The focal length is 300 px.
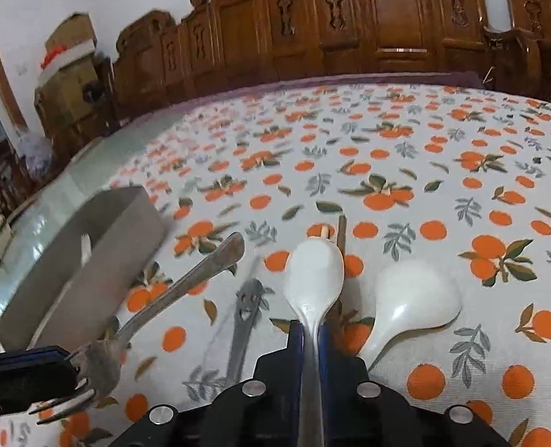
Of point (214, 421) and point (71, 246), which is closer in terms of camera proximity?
point (214, 421)

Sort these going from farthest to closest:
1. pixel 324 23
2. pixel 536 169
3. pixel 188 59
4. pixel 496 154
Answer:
pixel 188 59
pixel 324 23
pixel 496 154
pixel 536 169

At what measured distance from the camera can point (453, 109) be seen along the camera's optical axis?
0.363 meters

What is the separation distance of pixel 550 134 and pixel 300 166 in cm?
36.1

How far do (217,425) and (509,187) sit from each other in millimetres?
288

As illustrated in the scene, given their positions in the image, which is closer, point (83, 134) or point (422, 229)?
point (422, 229)

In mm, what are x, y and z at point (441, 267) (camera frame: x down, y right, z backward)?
(27, 110, -173)

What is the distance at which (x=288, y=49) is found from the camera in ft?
3.754

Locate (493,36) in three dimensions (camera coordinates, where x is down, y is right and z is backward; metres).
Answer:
(-0.605, 0.624, -0.585)

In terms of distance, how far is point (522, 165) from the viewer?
23.0 centimetres

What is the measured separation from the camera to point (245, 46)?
1.218 meters

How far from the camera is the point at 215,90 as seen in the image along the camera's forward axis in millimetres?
1401

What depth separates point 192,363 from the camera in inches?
6.74

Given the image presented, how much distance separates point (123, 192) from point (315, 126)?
0.264 m

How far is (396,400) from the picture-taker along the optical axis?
0.065m

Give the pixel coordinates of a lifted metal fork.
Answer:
(177, 290)

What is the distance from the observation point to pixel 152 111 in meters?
1.669

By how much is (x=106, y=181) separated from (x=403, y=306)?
569mm
